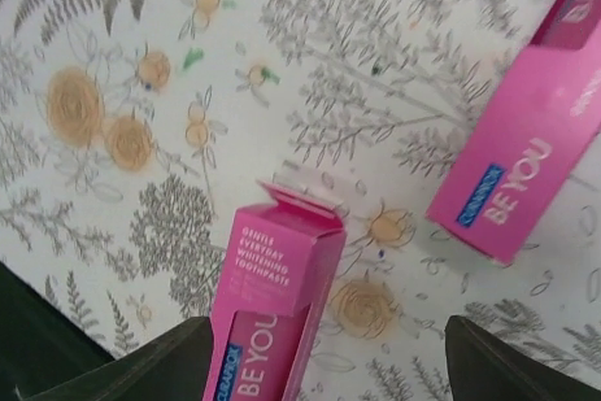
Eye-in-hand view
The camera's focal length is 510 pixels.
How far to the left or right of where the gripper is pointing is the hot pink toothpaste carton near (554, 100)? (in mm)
68 mm to the right

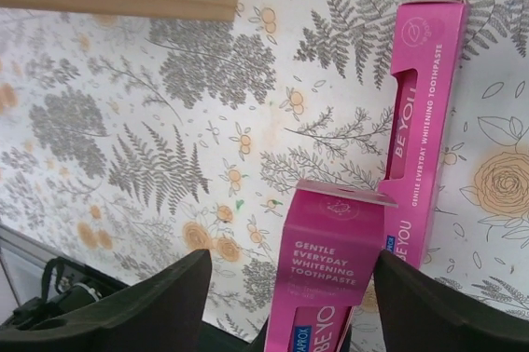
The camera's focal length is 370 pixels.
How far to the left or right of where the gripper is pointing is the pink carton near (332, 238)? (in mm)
15 mm to the right

